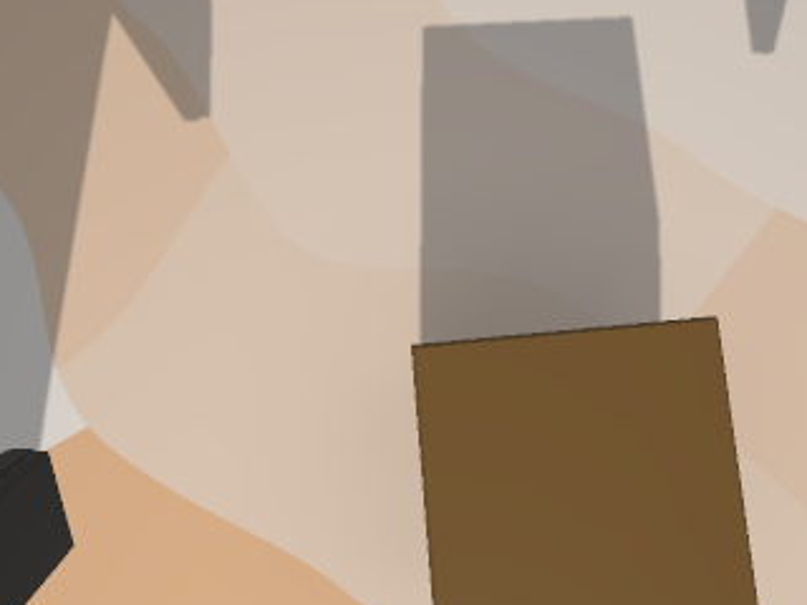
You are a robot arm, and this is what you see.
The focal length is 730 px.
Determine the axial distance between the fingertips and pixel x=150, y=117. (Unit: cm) 7.1
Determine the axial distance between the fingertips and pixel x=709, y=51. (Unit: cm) 9.2
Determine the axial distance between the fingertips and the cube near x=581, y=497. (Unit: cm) 1.0
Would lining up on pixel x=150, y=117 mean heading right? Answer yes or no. no
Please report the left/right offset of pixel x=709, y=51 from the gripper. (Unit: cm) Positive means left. -3.8
